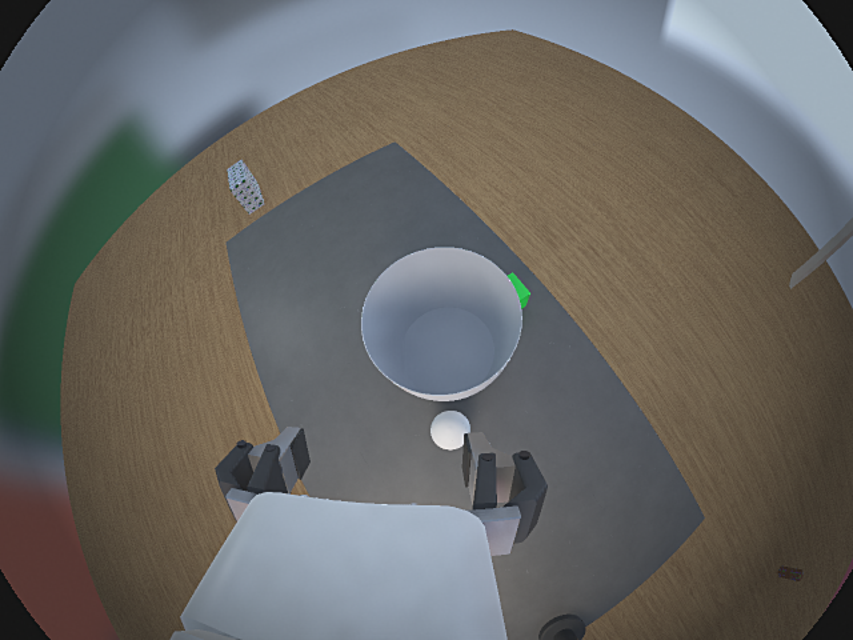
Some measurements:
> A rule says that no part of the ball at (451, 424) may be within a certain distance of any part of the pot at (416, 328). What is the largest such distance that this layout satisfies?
Approximately 1.8 centimeters.
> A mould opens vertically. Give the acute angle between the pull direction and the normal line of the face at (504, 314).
Approximately 82°.
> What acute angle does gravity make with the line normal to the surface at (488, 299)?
Approximately 80°.
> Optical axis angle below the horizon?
Approximately 66°.
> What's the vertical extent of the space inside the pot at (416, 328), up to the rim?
Approximately 16.6 centimeters.
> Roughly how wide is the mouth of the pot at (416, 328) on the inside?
Approximately 22.6 centimeters.
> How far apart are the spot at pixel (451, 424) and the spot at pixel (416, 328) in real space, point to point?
Approximately 21.1 centimeters.
